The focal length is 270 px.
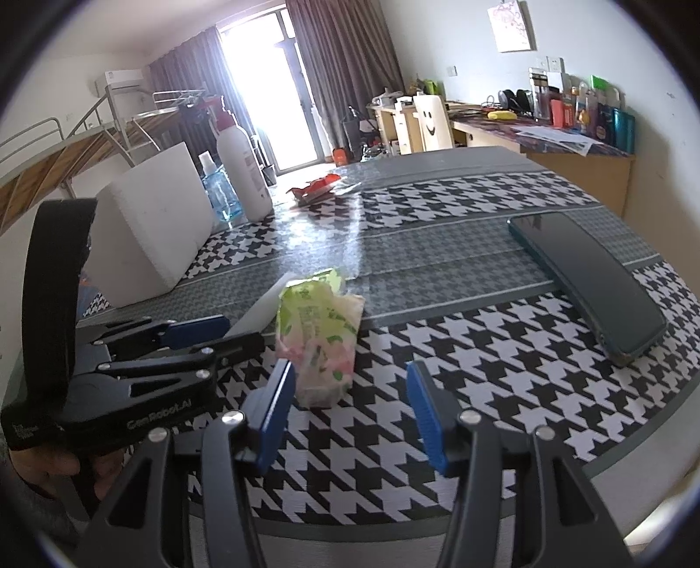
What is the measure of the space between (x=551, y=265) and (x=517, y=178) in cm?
22.4

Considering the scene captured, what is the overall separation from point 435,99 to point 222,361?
105.6cm

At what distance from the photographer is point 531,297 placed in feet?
0.508

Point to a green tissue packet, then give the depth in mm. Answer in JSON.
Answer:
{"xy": [316, 332], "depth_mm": 144}

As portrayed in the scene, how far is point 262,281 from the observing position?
245 millimetres

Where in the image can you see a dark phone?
(590, 279)

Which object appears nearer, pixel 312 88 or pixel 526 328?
pixel 526 328

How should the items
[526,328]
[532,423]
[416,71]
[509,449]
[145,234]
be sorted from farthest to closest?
[416,71]
[145,234]
[526,328]
[532,423]
[509,449]

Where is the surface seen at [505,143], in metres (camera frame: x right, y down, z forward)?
(0.384, -0.381, 0.500)

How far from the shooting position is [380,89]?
8.973 feet

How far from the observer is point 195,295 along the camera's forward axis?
0.261 m

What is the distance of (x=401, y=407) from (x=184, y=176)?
40.1 centimetres

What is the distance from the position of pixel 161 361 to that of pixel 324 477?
0.101 meters

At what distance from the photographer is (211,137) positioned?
2.919m

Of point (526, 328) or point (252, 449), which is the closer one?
point (252, 449)

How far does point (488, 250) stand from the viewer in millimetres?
200

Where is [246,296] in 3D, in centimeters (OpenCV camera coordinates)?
(-9.4, -0.1, 23.2)

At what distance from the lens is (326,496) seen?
10.1cm

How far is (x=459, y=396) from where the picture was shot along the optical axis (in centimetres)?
12.3
